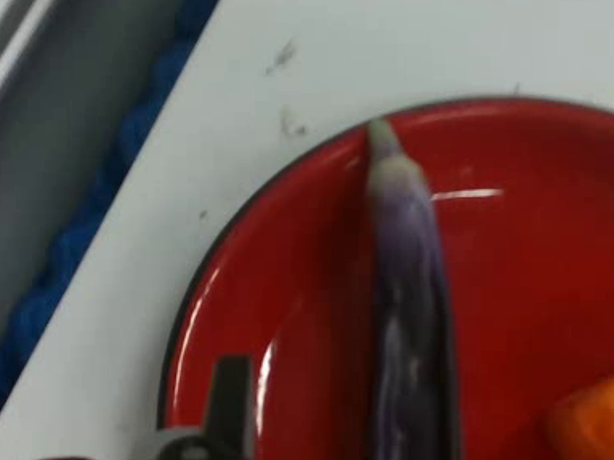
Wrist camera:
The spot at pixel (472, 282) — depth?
approx. 35.8 cm
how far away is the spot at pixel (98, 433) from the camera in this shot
approx. 34.6 cm
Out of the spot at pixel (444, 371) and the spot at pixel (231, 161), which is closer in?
the spot at pixel (444, 371)
